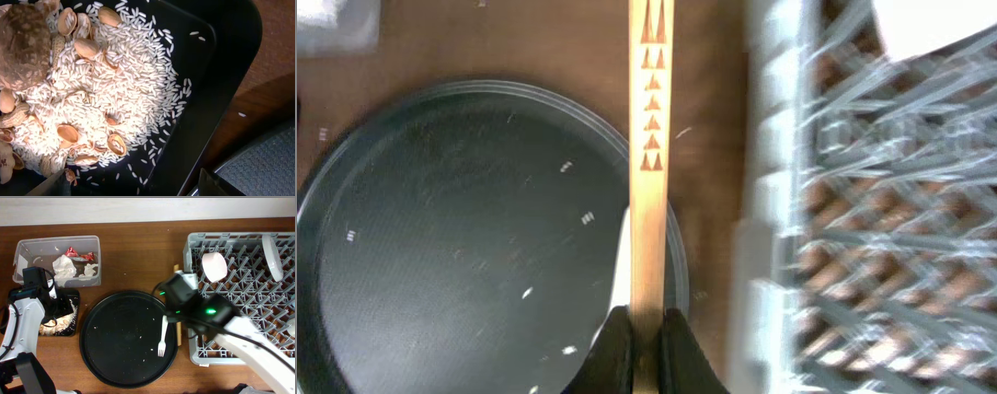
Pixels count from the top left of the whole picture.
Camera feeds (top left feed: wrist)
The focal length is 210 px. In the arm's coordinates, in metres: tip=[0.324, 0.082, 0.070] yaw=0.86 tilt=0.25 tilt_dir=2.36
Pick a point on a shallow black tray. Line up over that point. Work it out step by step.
Shallow black tray: pixel (219, 49)
Where the gripper would land: (133, 130)
Offset right in the picture ≈ 0.062 m
Offset up in the picture ≈ 0.064 m
Picture right, in the arm's axes = (cos(yaw), sin(yaw)) = (cos(0.86), sin(0.86)) = (0.652, 0.758)
Picture up, in the arm's axes = (-sin(yaw), cos(yaw)) = (-0.758, 0.652)
Move = offset right × picture right + offset up × picture up = 0.062 × (0.652, 0.758) + 0.064 × (-0.758, 0.652) = (-0.008, 0.089) m
New position = tip + move = (0.324, 0.082) + (-0.008, 0.089) = (0.316, 0.171) m
Distance to move = √((-0.008)² + 0.089²) = 0.089 m
Lined up before moving (within 0.02 m)? 0.089 ≥ 0.02, so no
